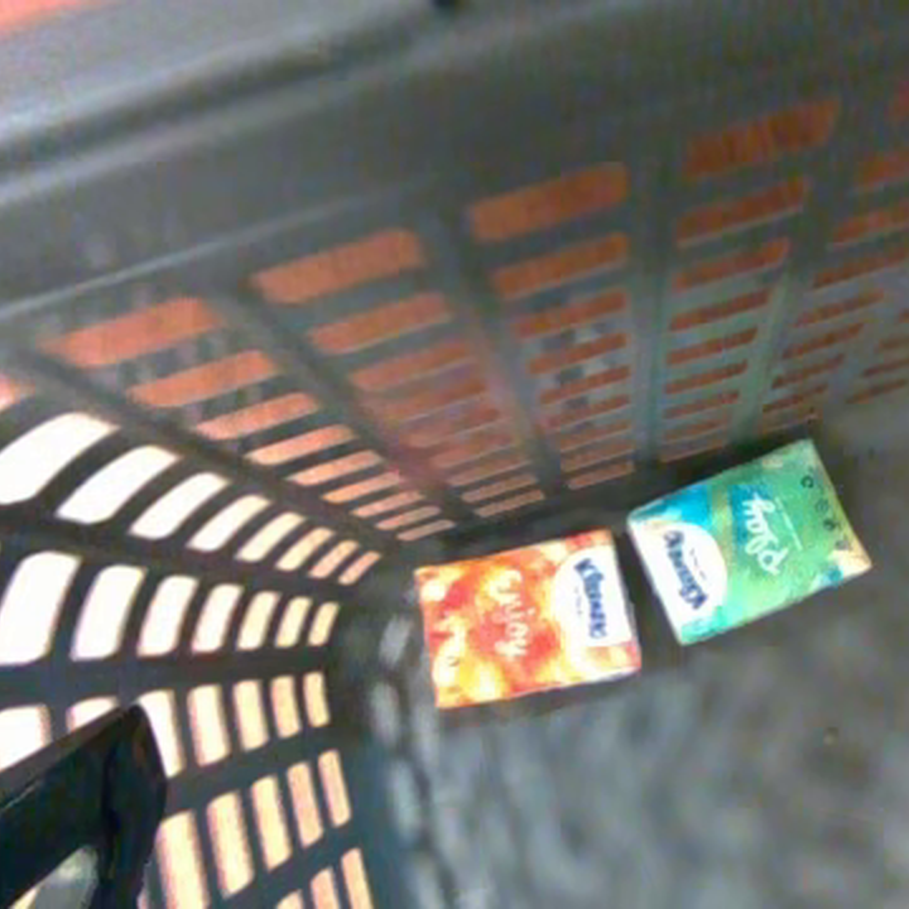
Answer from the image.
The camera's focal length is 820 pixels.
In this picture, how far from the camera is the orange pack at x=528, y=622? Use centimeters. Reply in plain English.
The orange pack at x=528, y=622 is at a depth of 29.8cm.
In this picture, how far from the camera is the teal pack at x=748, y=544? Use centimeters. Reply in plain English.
The teal pack at x=748, y=544 is at a depth of 29.5cm.
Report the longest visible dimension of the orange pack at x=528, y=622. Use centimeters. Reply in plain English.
The longest side of the orange pack at x=528, y=622 is approximately 7.4cm.
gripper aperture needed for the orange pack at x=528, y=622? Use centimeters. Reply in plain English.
The physical width of the orange pack at x=528, y=622 comes out to 5.0cm.
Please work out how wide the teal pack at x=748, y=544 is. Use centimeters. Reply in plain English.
Edge to edge, the teal pack at x=748, y=544 spans 7.3cm.
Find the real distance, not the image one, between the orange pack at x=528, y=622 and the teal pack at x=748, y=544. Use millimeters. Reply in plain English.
The real-world distance between the orange pack at x=528, y=622 and the teal pack at x=748, y=544 is approximately 84mm.
